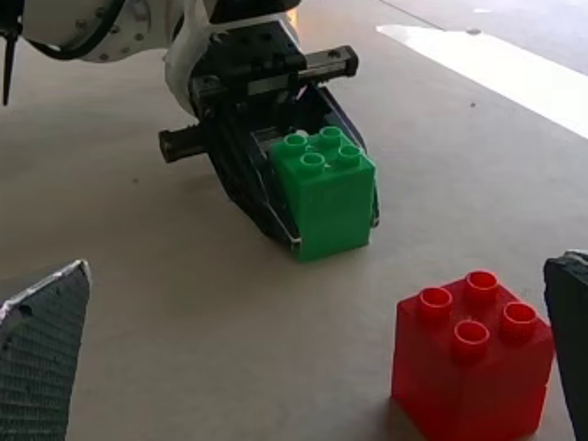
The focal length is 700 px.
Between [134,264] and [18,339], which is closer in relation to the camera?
[18,339]

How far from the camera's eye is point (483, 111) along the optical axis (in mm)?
379

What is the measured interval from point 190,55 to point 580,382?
0.813ft

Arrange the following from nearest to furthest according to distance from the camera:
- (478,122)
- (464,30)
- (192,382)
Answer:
1. (192,382)
2. (478,122)
3. (464,30)

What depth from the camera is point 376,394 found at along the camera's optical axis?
0.220 m

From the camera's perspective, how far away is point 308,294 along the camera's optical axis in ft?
0.854

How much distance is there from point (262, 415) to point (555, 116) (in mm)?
244

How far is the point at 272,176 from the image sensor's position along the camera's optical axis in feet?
0.924

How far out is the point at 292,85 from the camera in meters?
0.308

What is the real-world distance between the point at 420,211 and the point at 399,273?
4.4 cm

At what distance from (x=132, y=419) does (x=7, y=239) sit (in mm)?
123

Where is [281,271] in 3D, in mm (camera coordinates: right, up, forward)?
(-5, -20, 272)

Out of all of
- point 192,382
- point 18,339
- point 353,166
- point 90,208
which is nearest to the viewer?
point 18,339

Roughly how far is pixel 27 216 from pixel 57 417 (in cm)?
24.3

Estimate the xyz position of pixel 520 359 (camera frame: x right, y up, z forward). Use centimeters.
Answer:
(5.9, -3.6, 18.6)

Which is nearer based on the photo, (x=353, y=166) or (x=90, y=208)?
(x=353, y=166)

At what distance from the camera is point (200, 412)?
0.216 meters

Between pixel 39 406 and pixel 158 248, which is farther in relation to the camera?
pixel 158 248

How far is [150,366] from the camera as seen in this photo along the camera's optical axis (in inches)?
9.13

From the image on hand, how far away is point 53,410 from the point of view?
0.281 feet

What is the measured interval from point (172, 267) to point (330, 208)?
0.221 feet

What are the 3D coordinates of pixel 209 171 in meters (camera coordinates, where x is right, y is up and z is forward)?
(-0.042, 0.024, 0.338)

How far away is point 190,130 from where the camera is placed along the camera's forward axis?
31.0 centimetres
